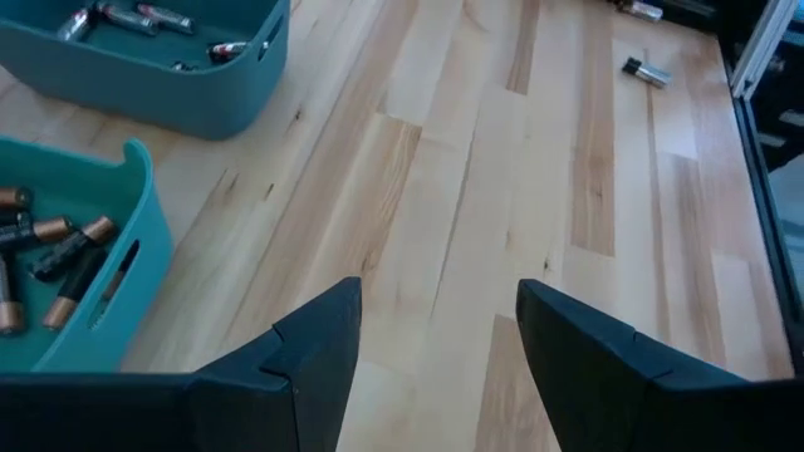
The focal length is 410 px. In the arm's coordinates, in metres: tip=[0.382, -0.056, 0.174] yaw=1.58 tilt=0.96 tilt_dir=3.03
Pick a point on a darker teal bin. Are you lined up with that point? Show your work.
Darker teal bin: at (107, 73)
Spot straight below the gripper: (379, 416)
Offset right in the image ≈ -0.188 m
Offset up in the image ≈ 0.180 m
Image right, in the arm's axes = (cos(yaw), sin(yaw)) = (cos(1.58), sin(1.58)) = (-0.009, 1.000)
Image up, in the arm's axes = (-sin(yaw), cos(yaw)) = (-1.000, -0.009)
Move = offset right * image right + offset up * image up = -0.188 * (-0.009, 1.000) + 0.180 * (-1.000, -0.009) = (-0.178, -0.190) m
Target = tip + move = (0.382, -0.056) + (-0.178, -0.190) = (0.204, -0.246) m
Distance to move = sqrt((-0.178)^2 + (-0.190)^2) = 0.260 m
Lined up (within 0.02 m)? 0.260 >= 0.02, so no
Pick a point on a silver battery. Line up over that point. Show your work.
Silver battery: at (73, 26)
Spot straight below the gripper: (379, 416)
Offset right in the image ≈ -0.264 m
Offset up in the image ≈ 0.275 m
Image right, in the arm's axes = (cos(yaw), sin(yaw)) = (cos(1.58), sin(1.58)) = (-0.009, 1.000)
Image up, in the arm's axes = (-sin(yaw), cos(yaw)) = (-1.000, -0.009)
Move = offset right * image right + offset up * image up = -0.264 * (-0.009, 1.000) + 0.275 * (-1.000, -0.009) = (-0.273, -0.266) m
Target = tip + move = (0.382, -0.056) + (-0.273, -0.266) = (0.109, -0.322) m
Distance to move = sqrt((-0.273)^2 + (-0.266)^2) = 0.381 m
Already lined up (within 0.02 m)? 0.381 >= 0.02, so no
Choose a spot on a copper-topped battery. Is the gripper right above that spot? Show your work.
Copper-topped battery: at (15, 195)
Spot straight below the gripper: (379, 416)
Offset right in the image ≈ -0.235 m
Offset up in the image ≈ 0.114 m
Image right, in the arm's axes = (cos(yaw), sin(yaw)) = (cos(1.58), sin(1.58)) = (-0.009, 1.000)
Image up, in the arm's axes = (-sin(yaw), cos(yaw)) = (-1.000, -0.009)
Move = offset right * image right + offset up * image up = -0.235 * (-0.009, 1.000) + 0.114 * (-1.000, -0.009) = (-0.112, -0.236) m
Target = tip + move = (0.382, -0.056) + (-0.112, -0.236) = (0.270, -0.292) m
Distance to move = sqrt((-0.112)^2 + (-0.236)^2) = 0.261 m
Lined up (within 0.02 m)? 0.261 >= 0.02, so no
